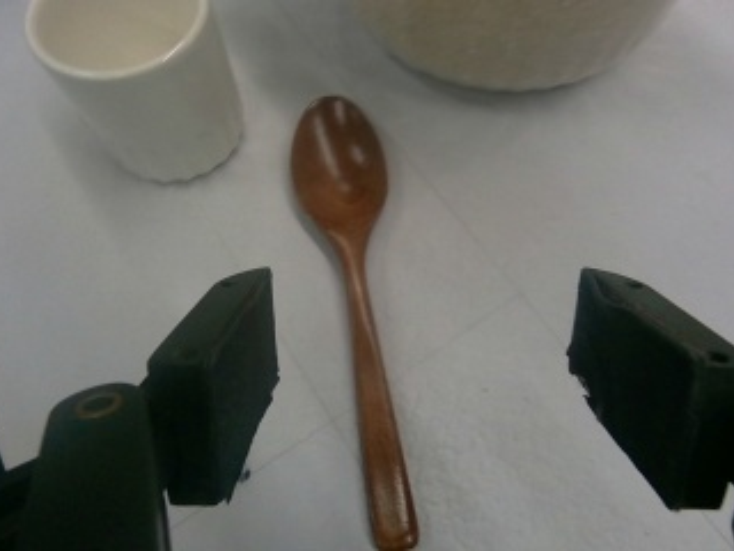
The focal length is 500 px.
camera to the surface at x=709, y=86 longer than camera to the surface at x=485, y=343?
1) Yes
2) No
1)
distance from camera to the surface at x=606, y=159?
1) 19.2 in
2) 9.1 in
2)
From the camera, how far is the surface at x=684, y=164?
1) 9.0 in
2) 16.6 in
1)
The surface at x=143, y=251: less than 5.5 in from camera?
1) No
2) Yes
1)
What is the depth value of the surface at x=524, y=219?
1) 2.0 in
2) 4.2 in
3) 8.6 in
3)
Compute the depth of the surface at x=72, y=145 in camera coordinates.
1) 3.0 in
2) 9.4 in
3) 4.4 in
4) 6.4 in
2)
